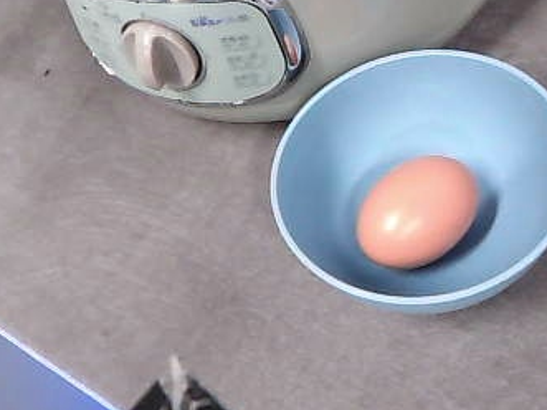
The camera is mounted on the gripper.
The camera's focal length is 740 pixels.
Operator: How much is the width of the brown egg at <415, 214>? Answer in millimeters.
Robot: 57 millimeters
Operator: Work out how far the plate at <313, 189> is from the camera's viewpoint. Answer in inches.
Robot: 13.9 inches
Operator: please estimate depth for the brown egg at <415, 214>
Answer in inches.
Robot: 12.6 inches
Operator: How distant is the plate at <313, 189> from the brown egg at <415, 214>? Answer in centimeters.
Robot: 5.1 centimeters
